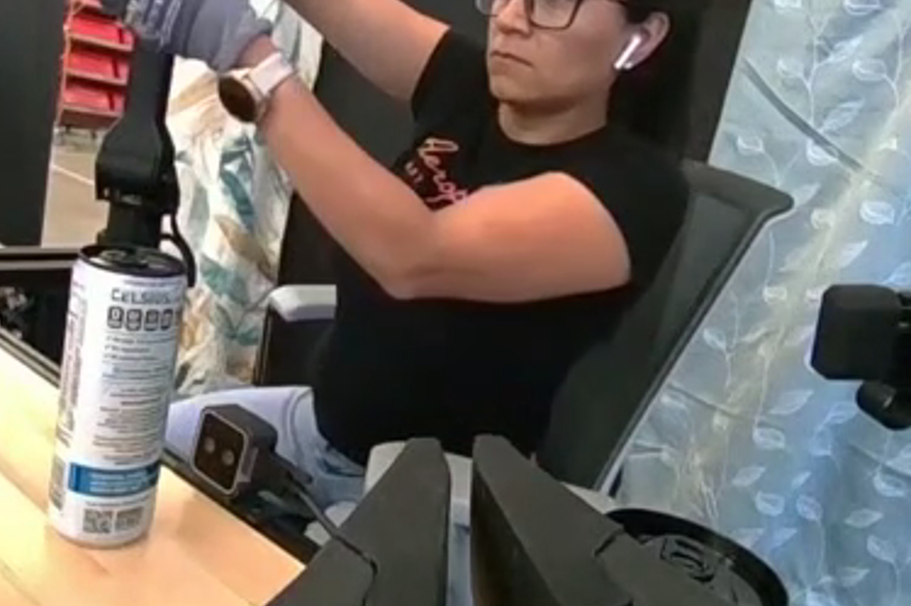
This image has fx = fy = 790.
tool tip to the can at (127, 278), distance please
31.9 cm from the fingertips.
